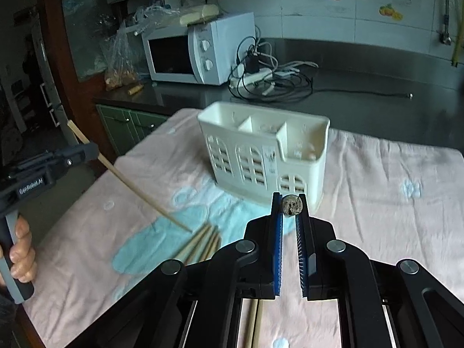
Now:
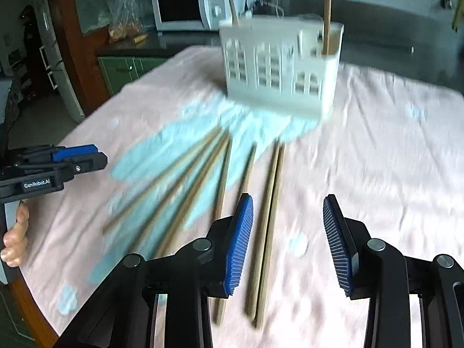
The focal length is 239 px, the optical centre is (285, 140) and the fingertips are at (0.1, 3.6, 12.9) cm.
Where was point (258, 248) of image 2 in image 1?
[246, 347]
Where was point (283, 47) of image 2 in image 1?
[264, 151]
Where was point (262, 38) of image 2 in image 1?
[243, 140]
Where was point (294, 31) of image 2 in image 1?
[274, 137]
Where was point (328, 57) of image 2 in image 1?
[310, 162]
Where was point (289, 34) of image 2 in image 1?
[269, 139]
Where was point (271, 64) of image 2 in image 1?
[255, 165]
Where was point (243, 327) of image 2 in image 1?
out of view
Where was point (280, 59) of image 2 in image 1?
[262, 161]
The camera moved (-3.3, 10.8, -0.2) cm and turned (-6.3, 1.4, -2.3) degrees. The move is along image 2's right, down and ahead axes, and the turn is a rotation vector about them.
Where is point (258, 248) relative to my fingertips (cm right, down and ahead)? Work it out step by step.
Same point in image 1: (246, 347)
Lens distortion: too large to triangulate
Depth by eye: about 22.2 cm
Right of the camera: about -2.7 cm
Down from the camera: about 10.8 cm
From the fingertips = (right, down, depth) - fingertips = (-2.7, 10.8, 22.2) - (0.1, 3.6, 12.9) = (-2.8, 7.2, 9.3) cm
Between the fingers? no
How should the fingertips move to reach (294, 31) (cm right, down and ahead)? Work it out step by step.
Same point in image 1: (274, 137)
Lens distortion: too large to triangulate
Depth by eye: about 29.9 cm
Right of the camera: about 1.2 cm
Down from the camera: about -14.7 cm
From the fingertips = (right, down, depth) - fingertips = (1.2, -14.7, 29.9) - (0.1, 3.6, 12.9) = (1.1, -18.3, 17.0) cm
Between the fingers? no
